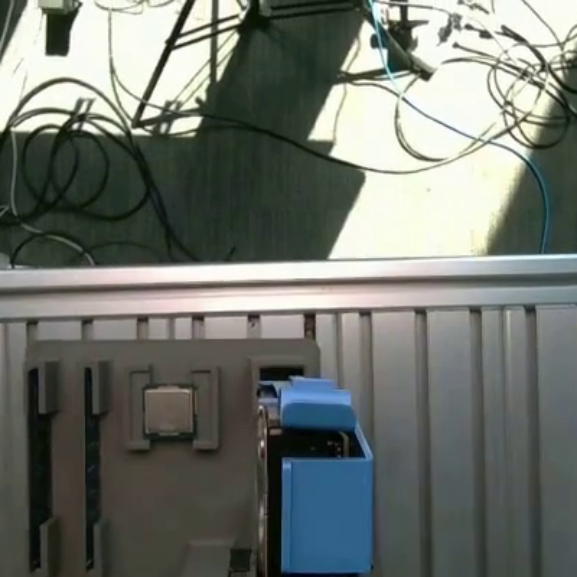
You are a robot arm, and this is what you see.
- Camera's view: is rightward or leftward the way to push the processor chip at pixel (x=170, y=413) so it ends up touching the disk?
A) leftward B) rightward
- B)
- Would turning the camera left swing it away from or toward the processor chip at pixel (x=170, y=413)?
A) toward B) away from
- A)
